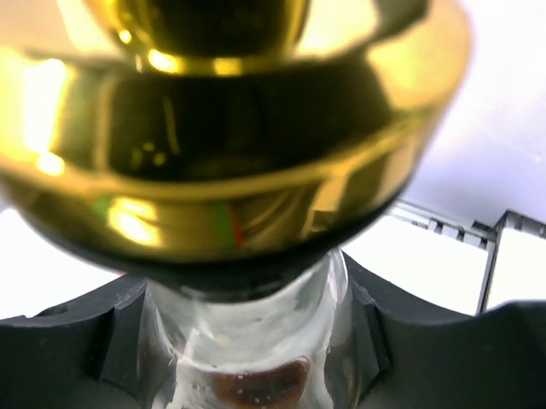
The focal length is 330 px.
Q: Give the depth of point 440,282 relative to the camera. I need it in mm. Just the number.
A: 412
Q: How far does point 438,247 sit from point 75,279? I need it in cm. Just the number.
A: 49.9
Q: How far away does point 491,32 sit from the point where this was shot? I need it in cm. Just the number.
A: 32.1
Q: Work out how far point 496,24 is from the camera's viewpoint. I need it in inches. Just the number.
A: 12.4
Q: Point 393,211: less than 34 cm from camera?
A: No.
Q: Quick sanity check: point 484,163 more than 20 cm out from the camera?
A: Yes.
